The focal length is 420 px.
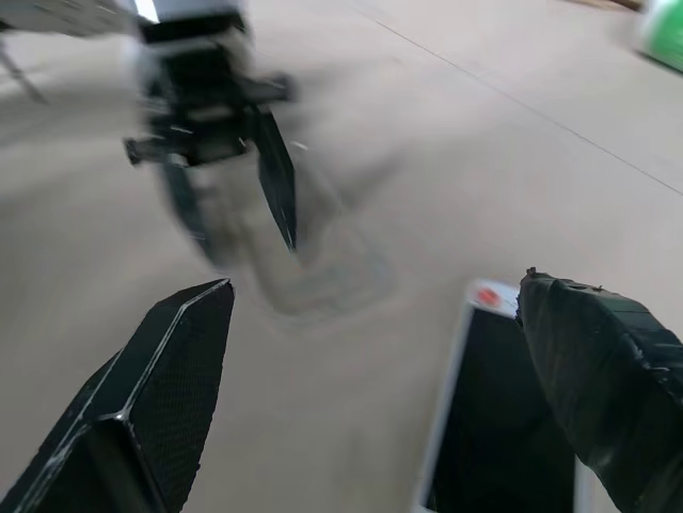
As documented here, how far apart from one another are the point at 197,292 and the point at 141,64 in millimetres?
168

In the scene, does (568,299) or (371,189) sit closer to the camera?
(568,299)

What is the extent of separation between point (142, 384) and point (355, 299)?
14.0 cm

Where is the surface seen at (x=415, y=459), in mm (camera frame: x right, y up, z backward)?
(29, -73, -151)

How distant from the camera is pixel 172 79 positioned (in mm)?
190

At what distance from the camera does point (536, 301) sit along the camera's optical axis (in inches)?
3.68

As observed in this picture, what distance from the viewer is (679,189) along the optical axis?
23.3 cm

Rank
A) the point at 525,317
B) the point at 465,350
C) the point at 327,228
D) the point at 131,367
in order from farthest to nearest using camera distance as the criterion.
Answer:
the point at 327,228
the point at 465,350
the point at 525,317
the point at 131,367

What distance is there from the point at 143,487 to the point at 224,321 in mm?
39

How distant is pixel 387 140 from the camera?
0.268 metres

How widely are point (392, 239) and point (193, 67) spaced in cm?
12.6

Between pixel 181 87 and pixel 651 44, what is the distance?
1.141 ft

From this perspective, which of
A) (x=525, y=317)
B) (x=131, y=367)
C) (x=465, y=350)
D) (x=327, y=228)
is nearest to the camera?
(x=131, y=367)

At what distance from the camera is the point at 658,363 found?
0.198 feet

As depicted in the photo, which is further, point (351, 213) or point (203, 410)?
point (351, 213)

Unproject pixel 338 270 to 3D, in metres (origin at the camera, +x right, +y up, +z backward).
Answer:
(0.001, -0.007, -0.206)

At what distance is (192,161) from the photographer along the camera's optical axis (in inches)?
8.50

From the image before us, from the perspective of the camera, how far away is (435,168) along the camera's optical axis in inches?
9.84

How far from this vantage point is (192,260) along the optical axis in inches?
8.41

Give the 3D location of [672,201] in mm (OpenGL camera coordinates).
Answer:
(184, 30, -227)

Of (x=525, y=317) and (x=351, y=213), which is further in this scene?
(x=351, y=213)

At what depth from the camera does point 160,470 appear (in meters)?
0.063
